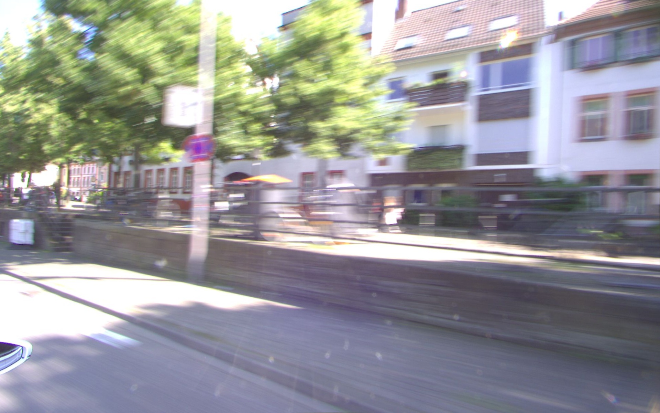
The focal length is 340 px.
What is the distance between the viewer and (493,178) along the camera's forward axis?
16800 millimetres

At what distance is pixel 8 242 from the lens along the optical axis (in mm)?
14545

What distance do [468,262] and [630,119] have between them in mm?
18087

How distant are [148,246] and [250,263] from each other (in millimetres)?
3779

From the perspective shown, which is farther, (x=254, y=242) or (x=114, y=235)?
(x=114, y=235)

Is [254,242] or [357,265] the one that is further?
[254,242]

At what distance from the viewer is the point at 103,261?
370 inches

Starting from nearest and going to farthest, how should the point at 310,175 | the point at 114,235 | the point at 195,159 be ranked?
the point at 195,159 → the point at 114,235 → the point at 310,175

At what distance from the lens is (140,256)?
8689 mm

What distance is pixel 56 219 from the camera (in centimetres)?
1294

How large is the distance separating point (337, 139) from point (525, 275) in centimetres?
961

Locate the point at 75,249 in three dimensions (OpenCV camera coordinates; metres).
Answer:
(-8.46, 1.17, 11.20)

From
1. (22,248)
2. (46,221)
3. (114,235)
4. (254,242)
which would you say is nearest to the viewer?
(254,242)

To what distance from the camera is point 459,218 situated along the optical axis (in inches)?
667

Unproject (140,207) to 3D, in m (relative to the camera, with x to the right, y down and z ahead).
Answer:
(-5.51, -0.15, 9.79)

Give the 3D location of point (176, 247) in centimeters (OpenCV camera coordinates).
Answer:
(-353, 75, 773)

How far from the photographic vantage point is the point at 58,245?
40.4 feet

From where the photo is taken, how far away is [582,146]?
1497 centimetres

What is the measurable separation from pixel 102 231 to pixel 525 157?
1742 centimetres

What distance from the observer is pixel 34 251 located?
11.6 meters

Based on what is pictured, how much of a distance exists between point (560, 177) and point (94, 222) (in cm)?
1847

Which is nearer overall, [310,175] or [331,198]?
[331,198]

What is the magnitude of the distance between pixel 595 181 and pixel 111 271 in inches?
733
